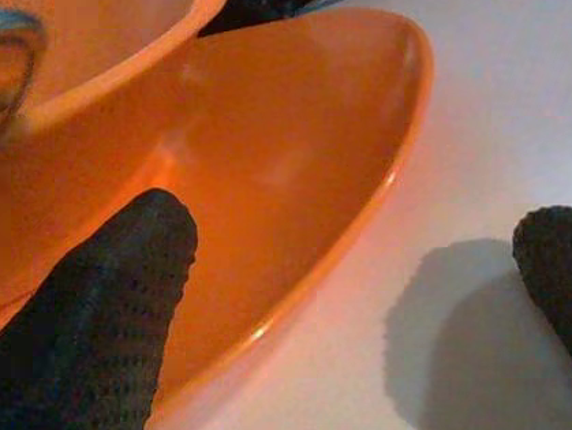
the spot at pixel (40, 333) depth value:
6.5cm
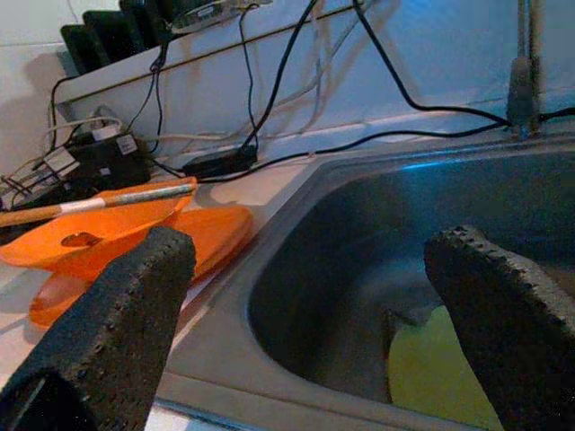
the spot at pixel (560, 117) depth value:
43.1cm
